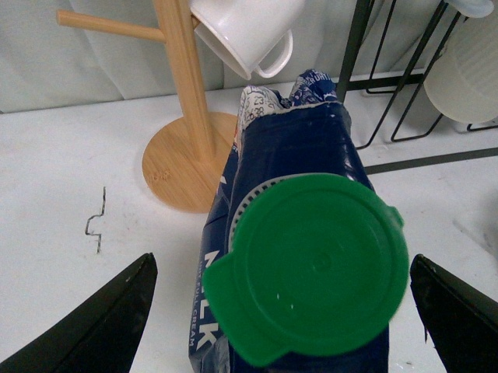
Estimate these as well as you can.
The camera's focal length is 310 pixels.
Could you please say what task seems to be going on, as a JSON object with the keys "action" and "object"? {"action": "reaching for or grasping", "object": "dark blue and white package with a green cap"}
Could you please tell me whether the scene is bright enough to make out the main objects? Yes, the scene is bright enough to make out the main objects clearly.
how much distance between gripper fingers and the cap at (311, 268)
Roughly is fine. approx 5 centimetres
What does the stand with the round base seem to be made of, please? It seems to be made of light-coloured wood.
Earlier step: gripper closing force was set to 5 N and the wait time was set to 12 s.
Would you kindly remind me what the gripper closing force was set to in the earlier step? The gripper closing force was set to 5 N.
